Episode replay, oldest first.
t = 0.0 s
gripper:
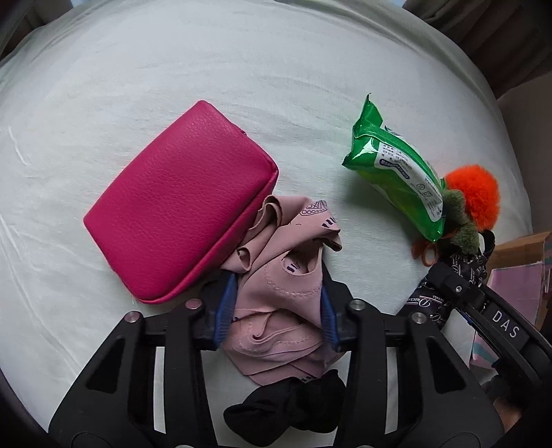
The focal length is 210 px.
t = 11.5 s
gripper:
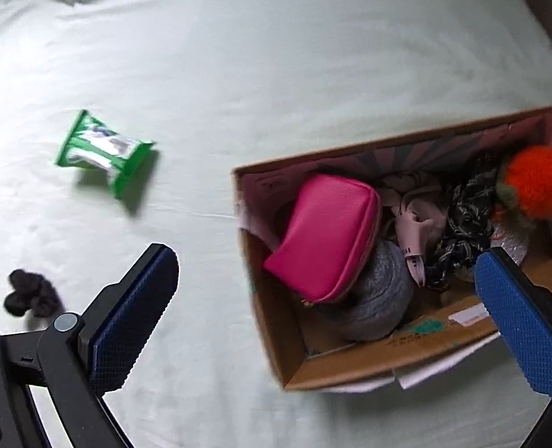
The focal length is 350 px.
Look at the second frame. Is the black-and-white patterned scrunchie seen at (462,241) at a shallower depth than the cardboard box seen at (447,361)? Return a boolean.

False

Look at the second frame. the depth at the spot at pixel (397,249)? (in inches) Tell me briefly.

Roughly 10.9 in from the viewpoint.

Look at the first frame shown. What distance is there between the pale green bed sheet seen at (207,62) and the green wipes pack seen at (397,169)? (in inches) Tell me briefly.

roughly 6.1 in

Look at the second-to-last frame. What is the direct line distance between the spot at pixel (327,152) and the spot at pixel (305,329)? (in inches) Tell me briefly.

Roughly 4.1 in in a straight line.

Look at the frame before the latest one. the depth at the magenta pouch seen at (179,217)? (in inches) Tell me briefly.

2.9 in.

